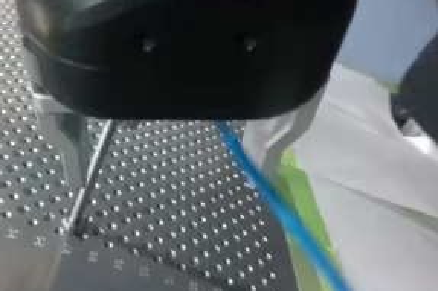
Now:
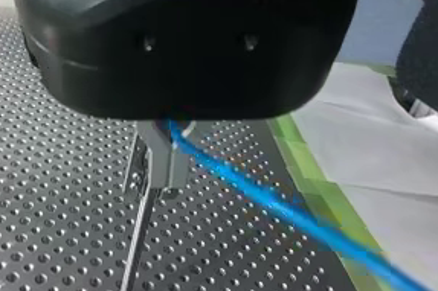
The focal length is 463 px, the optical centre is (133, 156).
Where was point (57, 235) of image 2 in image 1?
[29, 152]
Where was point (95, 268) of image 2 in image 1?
[56, 188]
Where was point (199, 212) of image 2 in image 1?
[167, 164]
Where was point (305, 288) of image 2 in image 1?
[245, 250]
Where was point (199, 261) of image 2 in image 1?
[154, 204]
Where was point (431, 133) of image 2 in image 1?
[415, 151]
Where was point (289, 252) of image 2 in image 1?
[240, 217]
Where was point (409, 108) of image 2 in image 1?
[401, 126]
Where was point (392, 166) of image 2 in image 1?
[365, 171]
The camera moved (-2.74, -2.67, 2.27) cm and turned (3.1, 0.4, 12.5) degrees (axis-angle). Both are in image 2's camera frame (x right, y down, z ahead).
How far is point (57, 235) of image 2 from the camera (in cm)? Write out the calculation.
Same point in image 1: (29, 152)
Lens distortion: small
With the camera's turn undone = (29, 152) rotated by (-3.1, -0.4, -12.5) degrees = (30, 200)
Parallax in y = 200 − 235 = -35 px
Pixels from centre = 200 − 156 = 44 px
Depth = (focal length × move down − pixels from centre × move ahead) / parallax = (463 × (-2.67) − 44 × 2.27) / (-35) = (-1236.21 − 99.88) / (-35) = -1336.09 / (-35) = 38.2 cm
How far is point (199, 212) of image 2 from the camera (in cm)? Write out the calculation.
Same point in image 1: (167, 164)
Lens distortion: small
With the camera's turn undone = (167, 164) rotated by (-3.1, -0.4, -12.5) degrees = (167, 182)
Parallax in x = 167 − 199 = -32 px
Pixels from centre = 167 − 133 = 34 px
Depth = (focal length × move right − pixels from centre × move ahead) / parallax = (463 × (-2.74) − 34 × 2.27) / (-32) = (-1268.62 − 77.18) / (-32) = -1345.8 / (-32) = 42.1 cm
